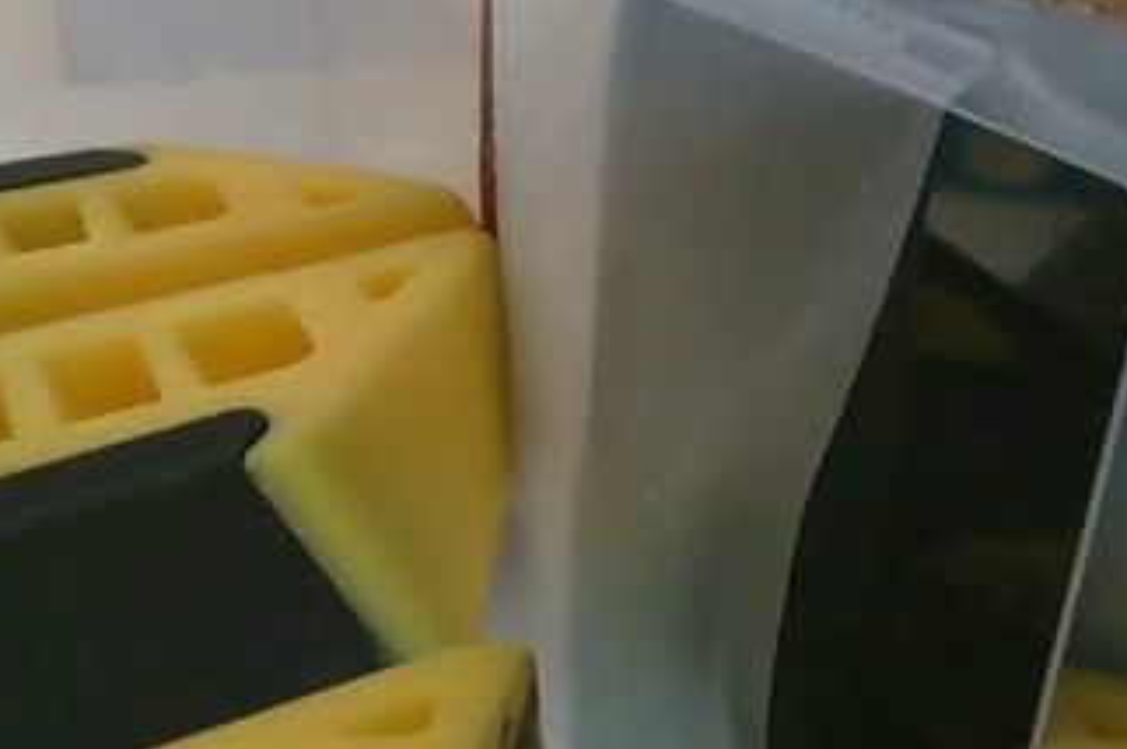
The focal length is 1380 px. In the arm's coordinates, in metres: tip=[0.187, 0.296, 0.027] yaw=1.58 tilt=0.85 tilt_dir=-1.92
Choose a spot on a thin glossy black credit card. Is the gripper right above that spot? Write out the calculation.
Thin glossy black credit card: at (953, 498)
Where the gripper would land: (835, 674)
Error right in the image ~ 0.009 m
Error up in the image ~ 0.016 m
Image right, in the arm's axes = (cos(yaw), sin(yaw)) = (cos(1.58), sin(1.58)) = (-0.009, 1.000)
Image up, in the arm's axes = (-sin(yaw), cos(yaw)) = (-1.000, -0.009)
Move = error right * image right + error up * image up = 0.009 * (-0.009, 1.000) + 0.016 * (-1.000, -0.009) = (-0.016, 0.009) m
Goal = tip + move = (0.187, 0.296) + (-0.016, 0.009) = (0.171, 0.305) m
Distance to move = sqrt((-0.016)**2 + 0.009**2) = 0.018 m
Lined up (within 0.02 m)? 0.018 < 0.02, so yes
